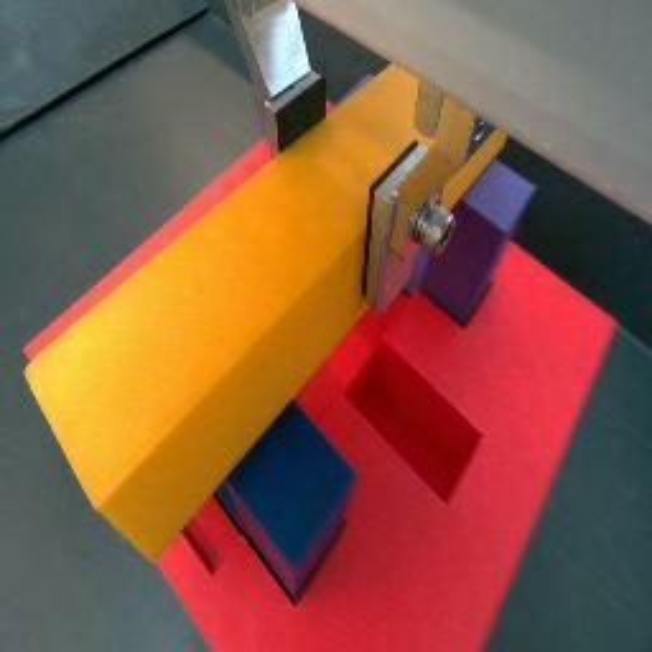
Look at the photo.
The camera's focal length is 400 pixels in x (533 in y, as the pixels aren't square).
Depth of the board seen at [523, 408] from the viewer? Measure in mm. About 199 millimeters
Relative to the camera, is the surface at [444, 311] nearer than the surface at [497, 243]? No
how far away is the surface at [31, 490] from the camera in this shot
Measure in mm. About 227 millimeters
